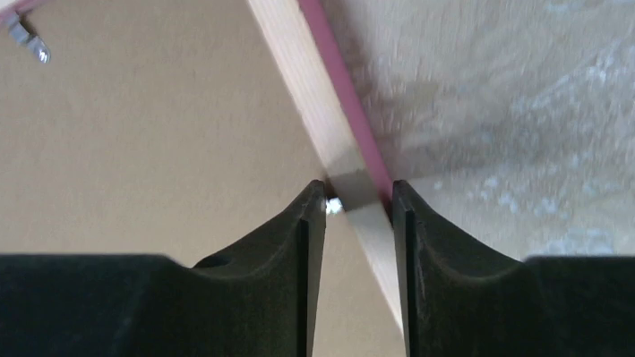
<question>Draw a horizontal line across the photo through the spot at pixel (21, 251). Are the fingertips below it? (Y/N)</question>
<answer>N</answer>
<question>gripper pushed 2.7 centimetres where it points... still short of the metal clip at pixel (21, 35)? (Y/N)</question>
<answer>Y</answer>
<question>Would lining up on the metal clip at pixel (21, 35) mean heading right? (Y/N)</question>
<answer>N</answer>
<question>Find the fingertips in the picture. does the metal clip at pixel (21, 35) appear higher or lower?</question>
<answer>higher</answer>
